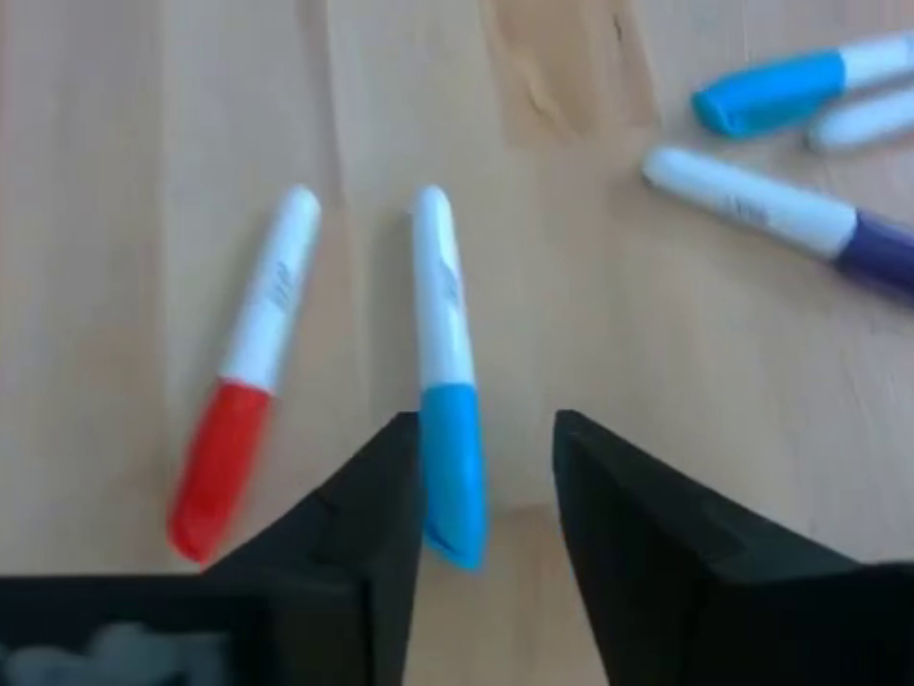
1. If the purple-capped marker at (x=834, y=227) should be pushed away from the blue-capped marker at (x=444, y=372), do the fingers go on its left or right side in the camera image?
left
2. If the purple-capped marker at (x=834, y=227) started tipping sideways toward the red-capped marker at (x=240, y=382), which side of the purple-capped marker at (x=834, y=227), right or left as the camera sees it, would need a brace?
left
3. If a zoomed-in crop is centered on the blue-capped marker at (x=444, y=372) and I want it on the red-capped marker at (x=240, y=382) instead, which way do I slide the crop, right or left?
left
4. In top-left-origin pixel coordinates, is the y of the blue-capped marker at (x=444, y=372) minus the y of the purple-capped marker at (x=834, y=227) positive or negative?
positive
